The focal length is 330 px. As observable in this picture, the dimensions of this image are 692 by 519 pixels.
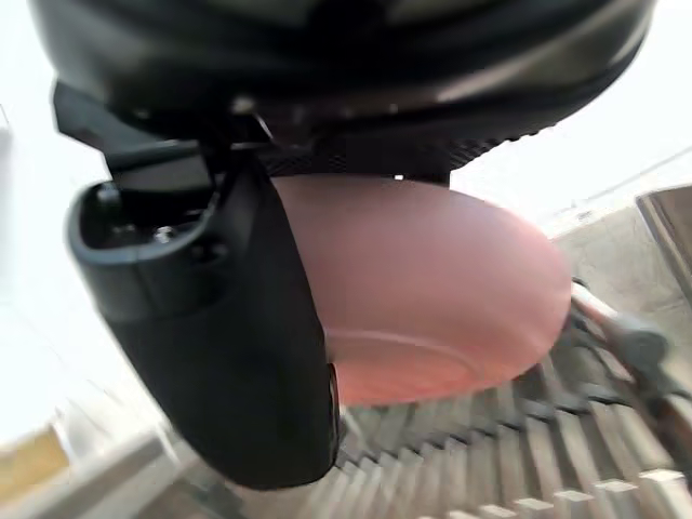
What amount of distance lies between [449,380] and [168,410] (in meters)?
0.072

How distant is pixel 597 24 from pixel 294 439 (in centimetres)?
8.3

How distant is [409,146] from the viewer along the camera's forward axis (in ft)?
0.210

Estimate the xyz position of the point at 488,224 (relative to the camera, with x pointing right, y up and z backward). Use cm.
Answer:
(3.5, 1.0, -8.3)

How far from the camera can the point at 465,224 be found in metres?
0.081

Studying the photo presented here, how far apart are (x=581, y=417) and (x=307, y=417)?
0.359ft

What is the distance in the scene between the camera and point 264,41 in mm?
41

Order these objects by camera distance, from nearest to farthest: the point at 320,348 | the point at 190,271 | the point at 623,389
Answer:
1. the point at 190,271
2. the point at 320,348
3. the point at 623,389

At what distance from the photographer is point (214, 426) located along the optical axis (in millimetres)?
57

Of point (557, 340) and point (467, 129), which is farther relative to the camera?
point (557, 340)

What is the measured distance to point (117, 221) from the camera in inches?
1.95

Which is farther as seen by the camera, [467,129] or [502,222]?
[502,222]

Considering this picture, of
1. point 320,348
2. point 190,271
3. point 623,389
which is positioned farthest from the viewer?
point 623,389

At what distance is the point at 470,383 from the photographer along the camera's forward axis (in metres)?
0.094

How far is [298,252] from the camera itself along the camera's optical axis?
2.95 inches

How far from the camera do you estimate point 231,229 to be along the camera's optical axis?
48mm

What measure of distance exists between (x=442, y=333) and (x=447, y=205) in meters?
0.032

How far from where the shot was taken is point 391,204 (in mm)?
79

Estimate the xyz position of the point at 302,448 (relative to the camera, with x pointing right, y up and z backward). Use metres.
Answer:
(-0.010, -0.038, -0.067)

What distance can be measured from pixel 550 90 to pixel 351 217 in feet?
0.144

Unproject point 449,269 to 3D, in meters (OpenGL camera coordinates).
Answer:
(0.024, -0.002, -0.080)

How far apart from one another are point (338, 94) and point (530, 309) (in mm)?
74

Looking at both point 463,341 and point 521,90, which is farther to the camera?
point 463,341
